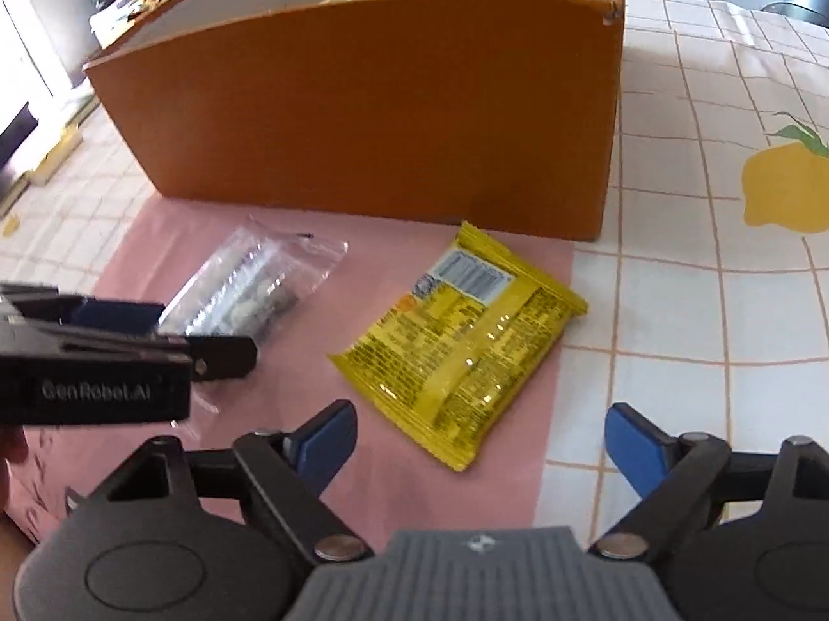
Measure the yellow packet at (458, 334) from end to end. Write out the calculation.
Physical span ≈ 8.3 cm
Opposite edges: (392, 421), (517, 257)
Apparent span = √((517 − 392)² + (421 − 257)²) = 206 px
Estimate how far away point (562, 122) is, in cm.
16.6
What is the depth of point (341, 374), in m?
0.179
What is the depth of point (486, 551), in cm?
5.6
